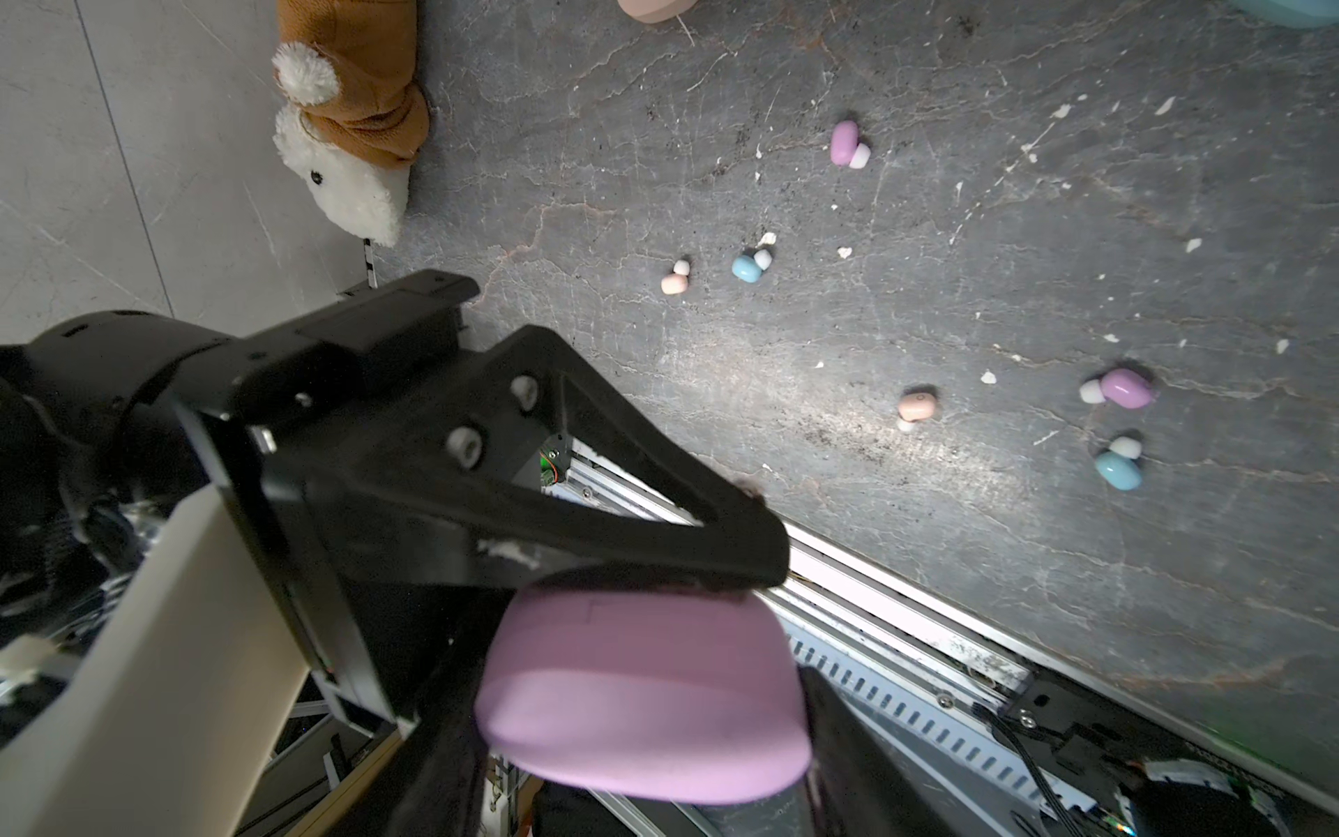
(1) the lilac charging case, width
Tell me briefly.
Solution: Around 36 millimetres across.
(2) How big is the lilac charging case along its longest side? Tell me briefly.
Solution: Estimated 54 millimetres.
